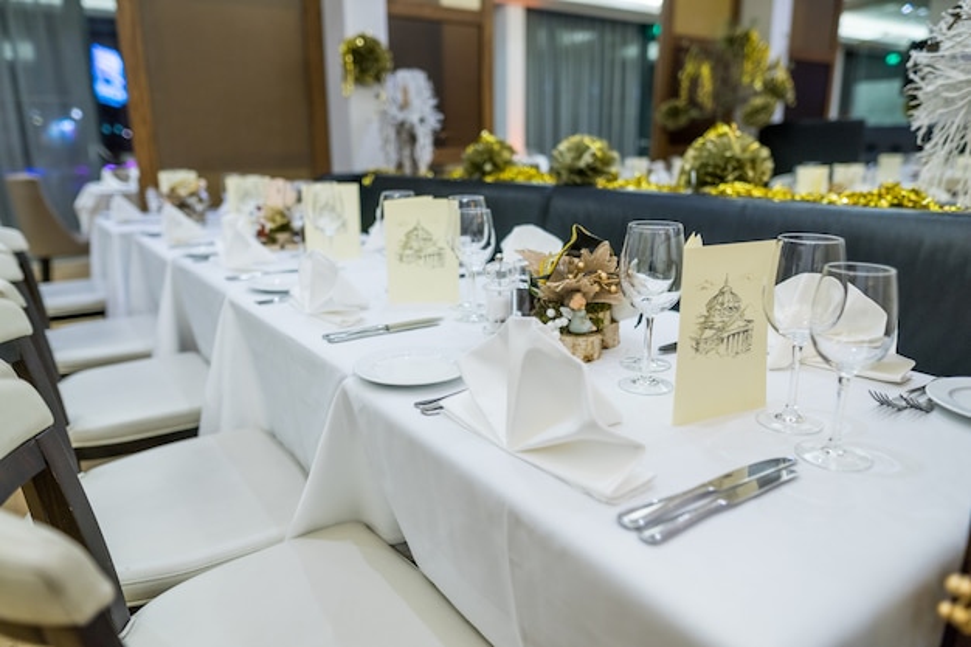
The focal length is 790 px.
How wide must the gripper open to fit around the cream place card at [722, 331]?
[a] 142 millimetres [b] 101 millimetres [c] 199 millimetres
[b]
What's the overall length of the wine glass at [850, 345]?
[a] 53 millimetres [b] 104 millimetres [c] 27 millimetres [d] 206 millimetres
[d]
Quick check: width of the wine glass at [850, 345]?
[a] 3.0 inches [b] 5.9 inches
[a]
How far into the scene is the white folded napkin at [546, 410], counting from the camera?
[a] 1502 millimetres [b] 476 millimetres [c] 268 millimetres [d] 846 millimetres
[d]
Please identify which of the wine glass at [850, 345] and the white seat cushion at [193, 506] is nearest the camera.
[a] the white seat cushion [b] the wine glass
[b]
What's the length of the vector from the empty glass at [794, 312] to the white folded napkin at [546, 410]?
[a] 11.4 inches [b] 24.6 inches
[a]
